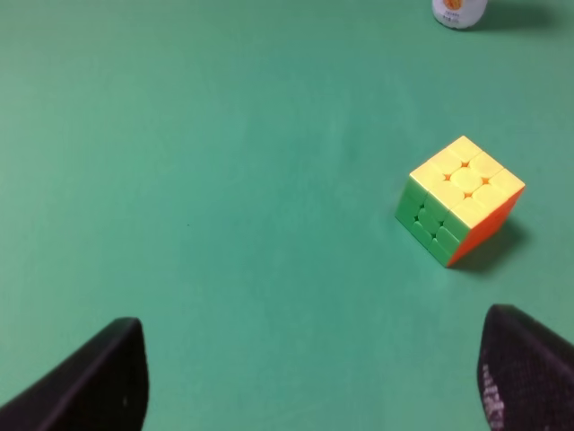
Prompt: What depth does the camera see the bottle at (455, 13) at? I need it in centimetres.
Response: 45.8

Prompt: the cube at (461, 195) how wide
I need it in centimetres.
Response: 6.9

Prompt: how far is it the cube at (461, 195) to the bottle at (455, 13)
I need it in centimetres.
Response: 20.6

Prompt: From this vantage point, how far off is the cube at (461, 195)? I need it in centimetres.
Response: 32.6

